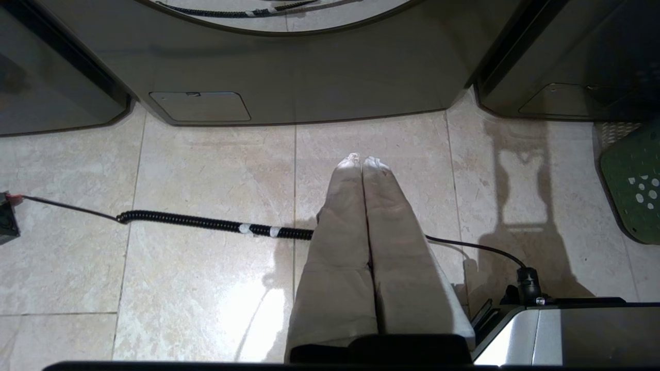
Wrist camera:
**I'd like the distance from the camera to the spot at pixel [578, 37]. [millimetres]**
approximately 490 mm

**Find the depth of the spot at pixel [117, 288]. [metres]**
approximately 0.643 m

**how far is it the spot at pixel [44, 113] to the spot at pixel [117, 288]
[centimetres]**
approximately 36.5 cm

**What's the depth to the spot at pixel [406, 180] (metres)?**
approximately 0.699 m

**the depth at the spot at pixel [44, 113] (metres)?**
approximately 0.640 m

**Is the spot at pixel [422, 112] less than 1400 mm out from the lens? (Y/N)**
Y

